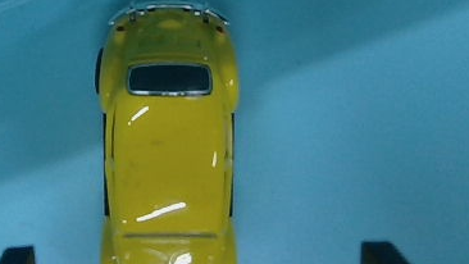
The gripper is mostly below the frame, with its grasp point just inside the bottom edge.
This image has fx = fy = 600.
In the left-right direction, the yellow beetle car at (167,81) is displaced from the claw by 0.7 cm to the left.
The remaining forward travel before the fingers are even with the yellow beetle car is 2.5 cm.
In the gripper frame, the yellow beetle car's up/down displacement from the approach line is 4.5 cm up.
